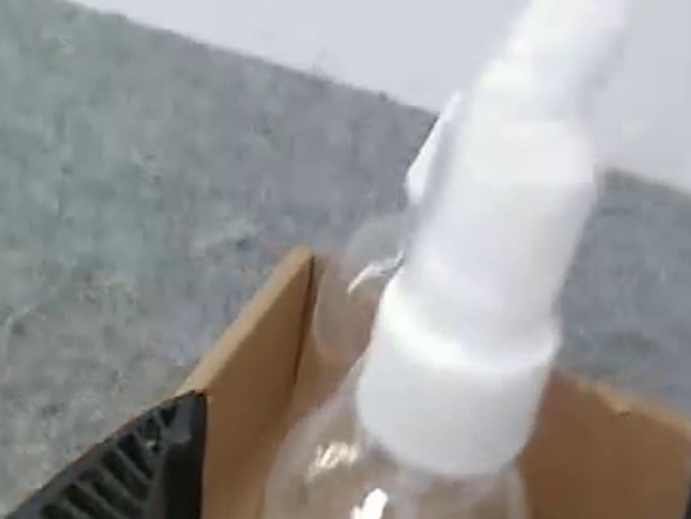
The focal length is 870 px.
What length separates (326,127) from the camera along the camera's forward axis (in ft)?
1.20

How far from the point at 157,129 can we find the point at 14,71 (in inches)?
2.71

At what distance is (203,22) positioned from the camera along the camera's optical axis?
0.39 m

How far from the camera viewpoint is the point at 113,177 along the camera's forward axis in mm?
321

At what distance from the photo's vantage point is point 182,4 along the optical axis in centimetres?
38.5

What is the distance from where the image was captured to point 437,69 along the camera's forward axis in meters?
0.38

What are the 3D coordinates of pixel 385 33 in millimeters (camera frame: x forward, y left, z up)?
(372, -17, 97)

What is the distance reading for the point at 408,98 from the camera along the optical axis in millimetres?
389

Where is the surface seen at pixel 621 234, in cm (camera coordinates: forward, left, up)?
(36.3, -11.1, 1.0)

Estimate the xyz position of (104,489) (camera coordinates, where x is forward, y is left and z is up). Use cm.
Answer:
(10.0, 2.8, -2.7)

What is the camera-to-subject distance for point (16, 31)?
14.61 inches

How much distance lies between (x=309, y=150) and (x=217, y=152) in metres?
0.04

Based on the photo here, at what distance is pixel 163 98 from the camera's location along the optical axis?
357mm

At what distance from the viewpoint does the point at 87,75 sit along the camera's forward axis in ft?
1.18
